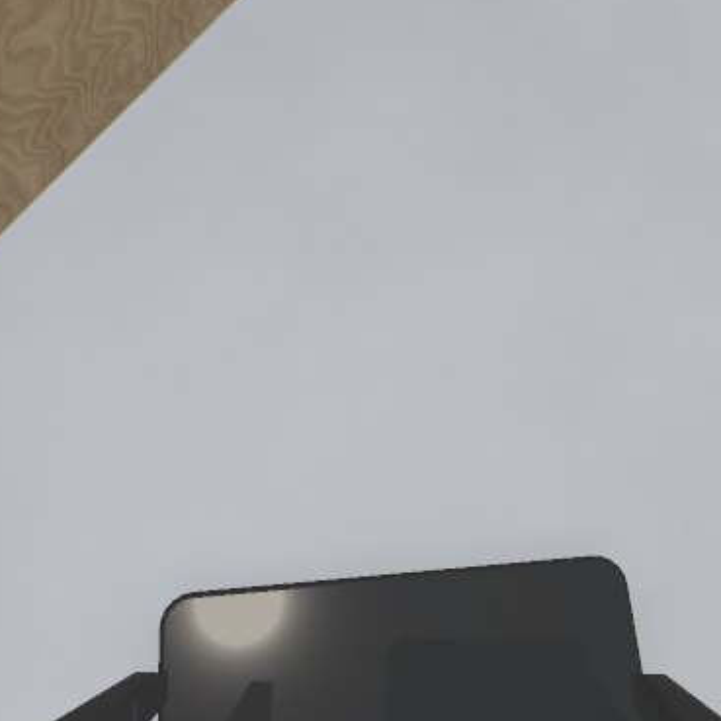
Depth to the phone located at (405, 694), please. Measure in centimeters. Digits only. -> 24.5
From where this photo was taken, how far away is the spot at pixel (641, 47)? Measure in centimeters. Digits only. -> 33.5
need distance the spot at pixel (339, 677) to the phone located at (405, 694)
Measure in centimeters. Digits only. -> 2.1
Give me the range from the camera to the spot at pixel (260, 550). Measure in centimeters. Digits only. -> 26.6
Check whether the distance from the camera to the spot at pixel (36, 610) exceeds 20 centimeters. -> Yep.
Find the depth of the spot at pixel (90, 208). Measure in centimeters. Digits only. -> 30.5
